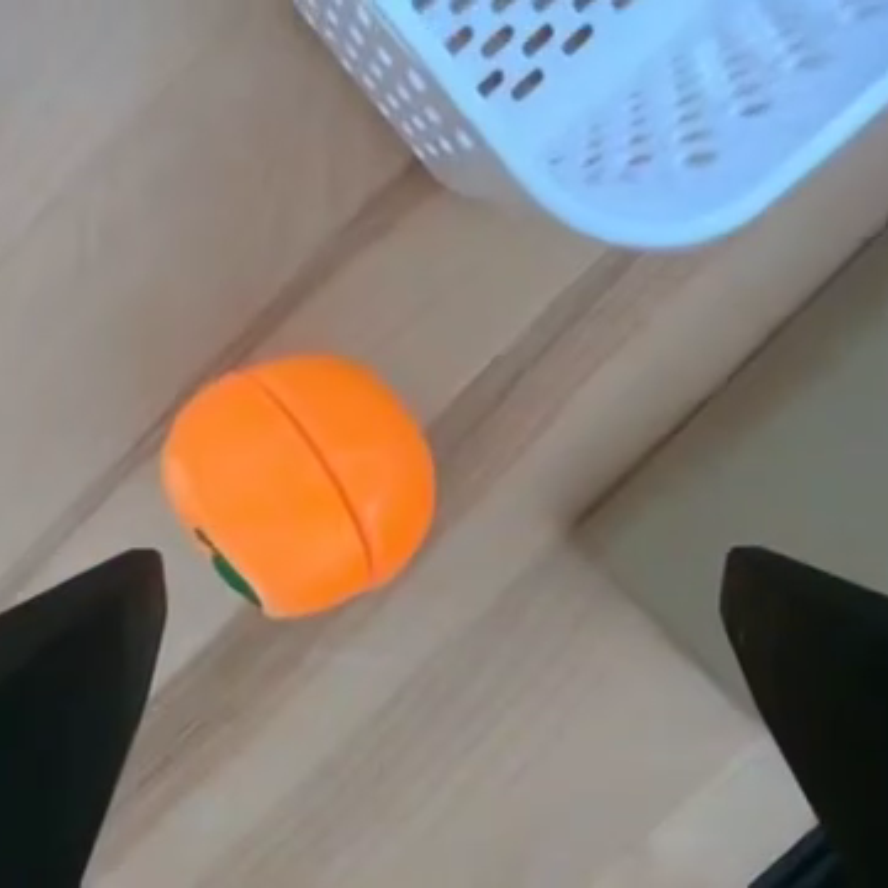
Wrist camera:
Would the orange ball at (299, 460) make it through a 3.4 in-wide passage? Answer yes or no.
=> Yes.
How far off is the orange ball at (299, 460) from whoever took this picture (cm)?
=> 14.6
